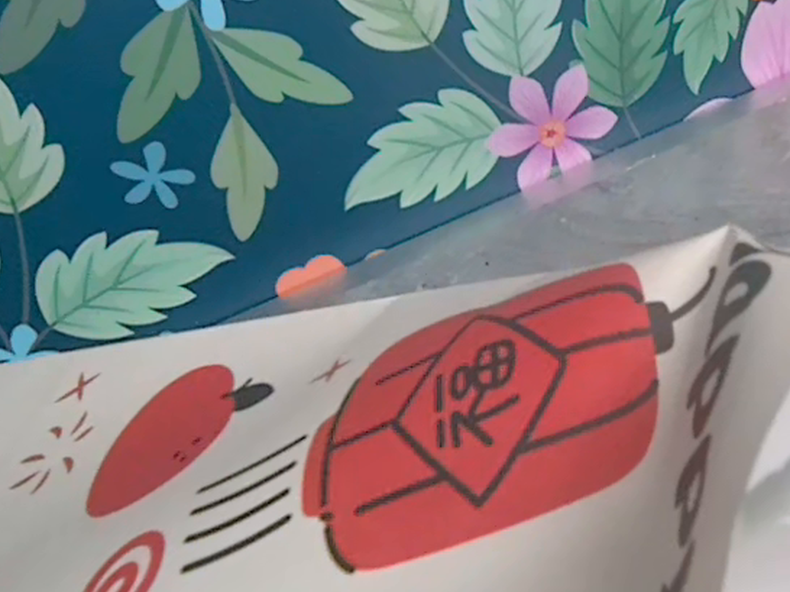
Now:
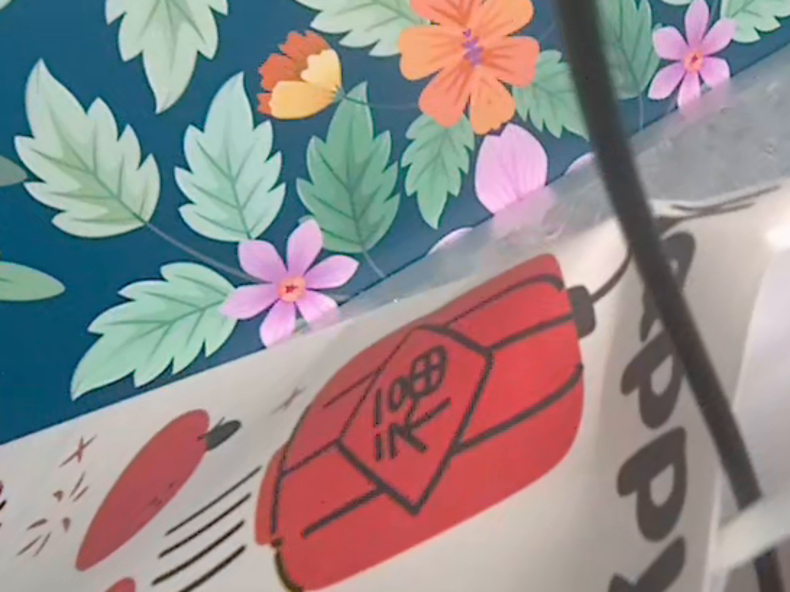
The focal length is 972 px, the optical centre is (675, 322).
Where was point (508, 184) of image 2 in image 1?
[774, 57]
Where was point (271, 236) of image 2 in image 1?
[541, 76]
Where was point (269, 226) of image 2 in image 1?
[541, 65]
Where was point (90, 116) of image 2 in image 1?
out of view
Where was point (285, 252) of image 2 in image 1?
[552, 95]
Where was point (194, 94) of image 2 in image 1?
out of view
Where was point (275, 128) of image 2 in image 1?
out of view
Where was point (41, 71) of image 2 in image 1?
out of view
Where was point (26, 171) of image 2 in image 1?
out of view
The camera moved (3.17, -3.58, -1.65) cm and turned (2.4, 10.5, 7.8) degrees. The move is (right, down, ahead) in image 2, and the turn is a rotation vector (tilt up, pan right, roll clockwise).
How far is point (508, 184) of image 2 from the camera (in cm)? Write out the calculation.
In image 1: (774, 57)
Lens distortion: small, but non-square pixels can throw off triangulation
Depth by eye ~ 51.4 cm
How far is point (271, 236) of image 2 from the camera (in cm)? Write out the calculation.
In image 1: (541, 76)
Lens distortion: small, but non-square pixels can throw off triangulation
Depth by eye ~ 44.9 cm
